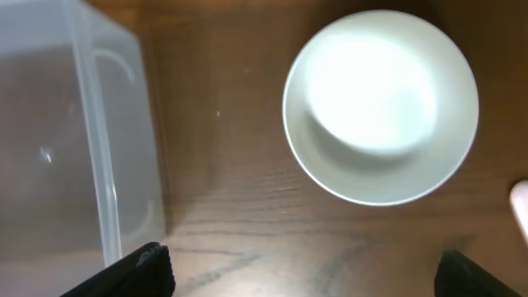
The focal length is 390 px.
### Tell me the sideways offset of the white plastic utensil at (526, 197) relative to the end effector. Roughly is fine.
right 16 cm

### Operator check: the container at (40, 180) left or right of TCP?
left

### How far does the container at (40, 180) lie from the point of view of this shot? Roughly is fine.
30 cm

### camera to the white plastic utensil at (526, 197) distance pls
Roughly is fine.
28 cm

